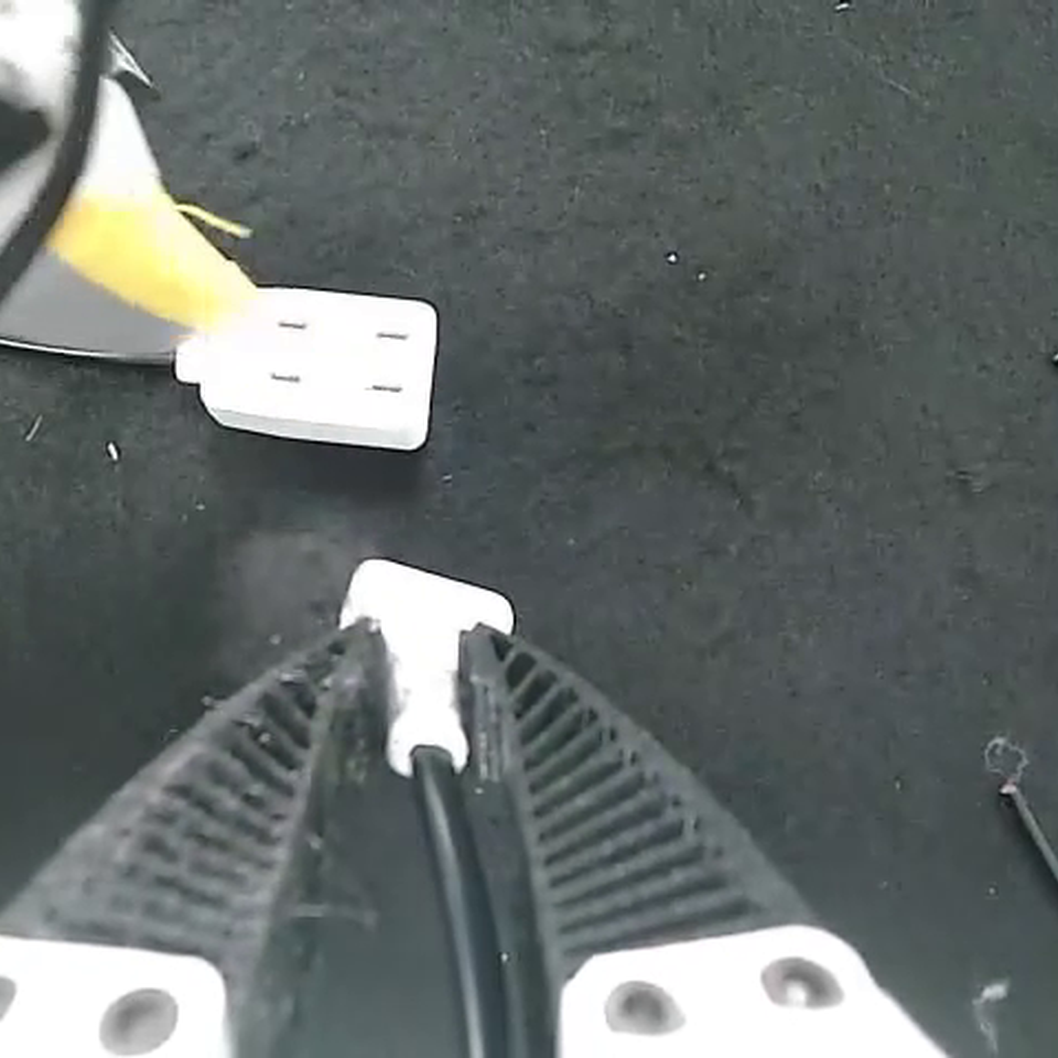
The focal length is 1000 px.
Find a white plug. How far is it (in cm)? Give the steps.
Location: (314, 364)
Edge pixels: (298, 437), (313, 292)
Size in pixels = sqrt((313 - 298)^2 + (437 - 292)^2) = 146 px
Physical size: about 3.1 cm
Depth = focal length * physical size / size in pixels = 1000 * 3.1 / 146 = 21.2 cm
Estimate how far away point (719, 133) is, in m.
0.26
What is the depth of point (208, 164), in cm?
23.5
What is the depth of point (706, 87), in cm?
25.6
